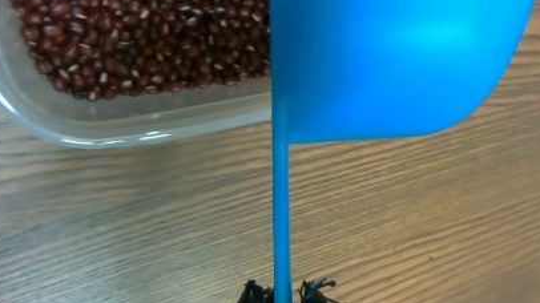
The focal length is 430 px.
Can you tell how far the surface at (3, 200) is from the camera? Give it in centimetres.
About 23.7 centimetres.
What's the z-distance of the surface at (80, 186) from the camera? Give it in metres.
About 0.249 metres.
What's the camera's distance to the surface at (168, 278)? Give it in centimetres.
About 28.4 centimetres.
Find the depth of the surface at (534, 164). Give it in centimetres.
About 39.0 centimetres.
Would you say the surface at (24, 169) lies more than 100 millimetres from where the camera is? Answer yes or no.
Yes.
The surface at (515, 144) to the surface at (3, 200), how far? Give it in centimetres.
About 38.9 centimetres.
